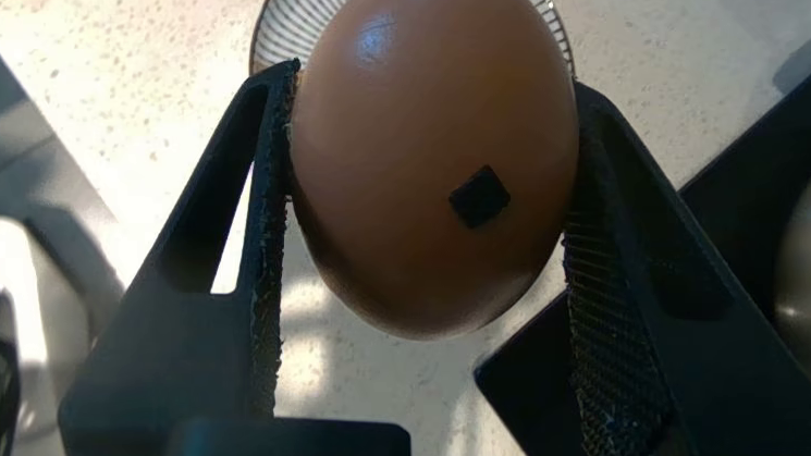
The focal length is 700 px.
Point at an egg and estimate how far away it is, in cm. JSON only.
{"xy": [433, 144], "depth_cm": 9.7}
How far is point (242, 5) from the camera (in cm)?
38.0
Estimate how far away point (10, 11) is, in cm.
34.7
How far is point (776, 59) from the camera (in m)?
0.457
